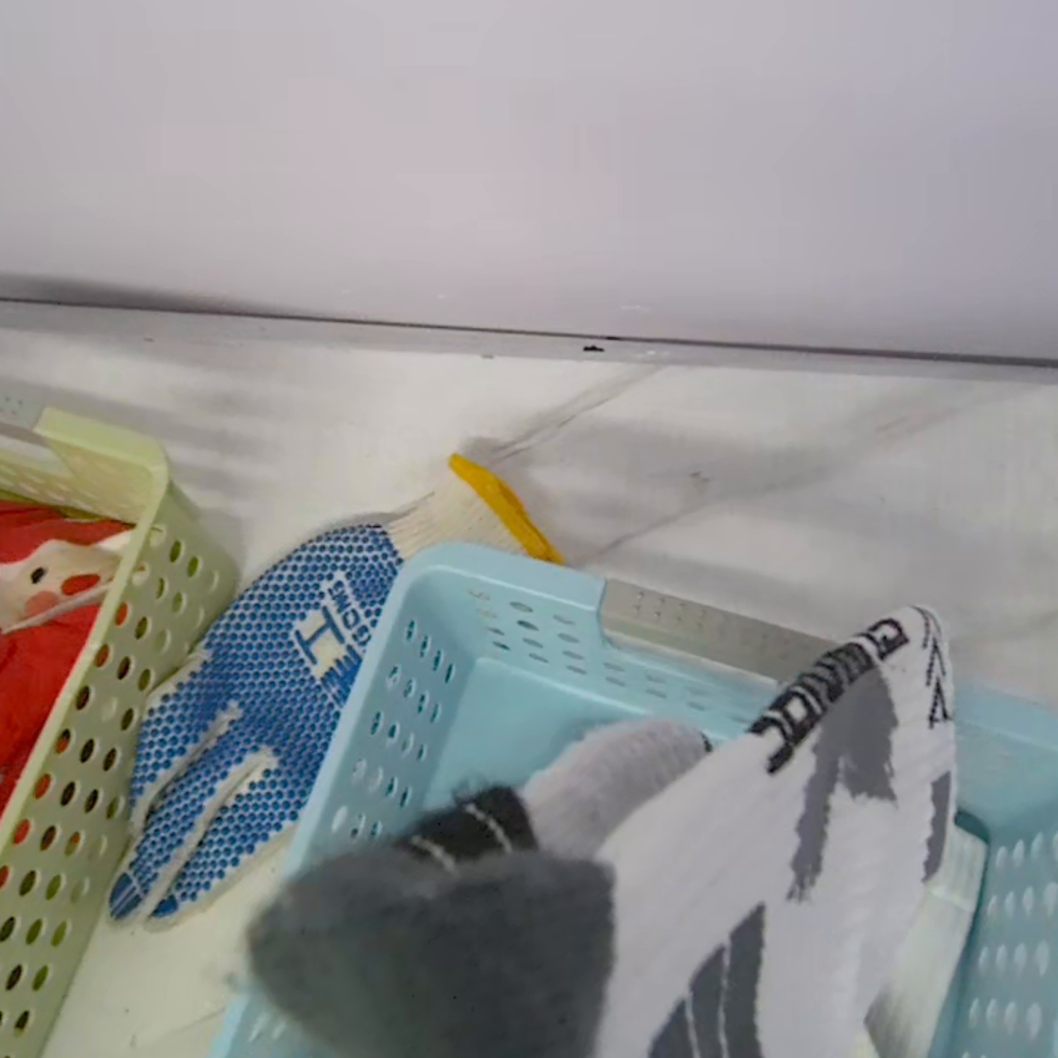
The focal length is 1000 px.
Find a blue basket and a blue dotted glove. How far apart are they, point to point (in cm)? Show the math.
Blue basket: at (500, 670), depth ≈ 38.3 cm
Blue dotted glove: at (244, 718), depth ≈ 39.3 cm
Offset across the image ≈ 10.3 cm
Depth offset = 39.3 - 38.3 = 1.0 cm
Straight-line distance = √(offset across the image² + depth offset²) = √(10.3² + 1.0²) = 10.3 cm
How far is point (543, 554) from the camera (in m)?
0.392
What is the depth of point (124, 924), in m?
0.372
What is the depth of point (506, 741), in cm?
37.5
